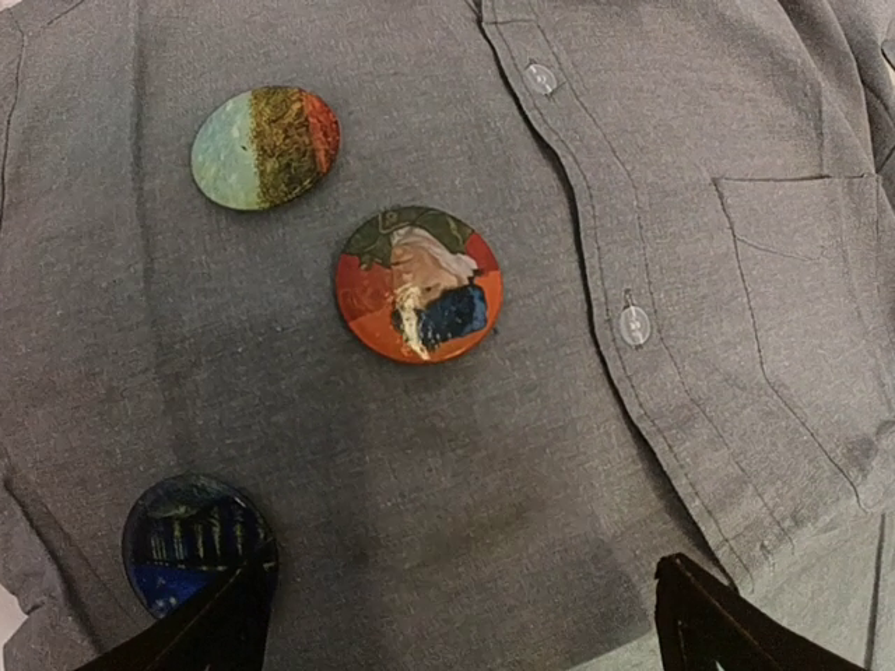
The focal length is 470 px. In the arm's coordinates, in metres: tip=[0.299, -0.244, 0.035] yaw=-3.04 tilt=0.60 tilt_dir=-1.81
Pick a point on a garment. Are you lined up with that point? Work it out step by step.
Garment: at (477, 510)
Going straight down, the gripper lands at: (440, 555)
Gap right in the image ≈ 0.010 m
Gap up in the image ≈ 0.012 m
Image right, in the arm's axes = (cos(yaw), sin(yaw)) = (cos(-3.04), sin(-3.04)) = (-0.995, -0.101)
Image up, in the arm's axes = (-sin(yaw), cos(yaw)) = (0.101, -0.995)
Move = gap right × image right + gap up × image up = 0.010 × (-0.995, -0.101) + 0.012 × (0.101, -0.995) = (-0.009, -0.013) m
Goal = tip + move = (0.299, -0.244) + (-0.009, -0.013) = (0.290, -0.257) m
Length of the move = √((-0.009)² + (-0.013)²) = 0.016 m
Lined up (within 0.02 m)? 0.016 < 0.02, so yes
